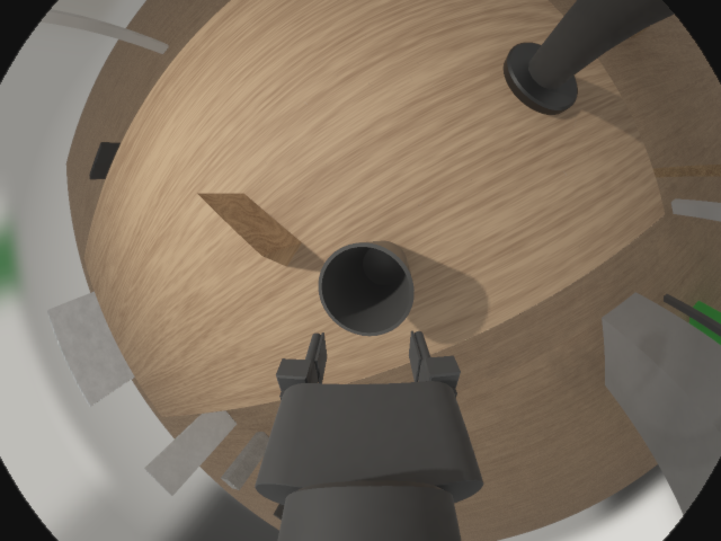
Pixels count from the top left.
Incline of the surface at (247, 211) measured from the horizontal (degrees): 90
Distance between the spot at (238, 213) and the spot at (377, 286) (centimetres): 17.1
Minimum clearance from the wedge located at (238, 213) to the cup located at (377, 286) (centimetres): 6.4
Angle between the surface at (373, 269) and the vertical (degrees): 90
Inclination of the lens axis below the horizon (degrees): 70
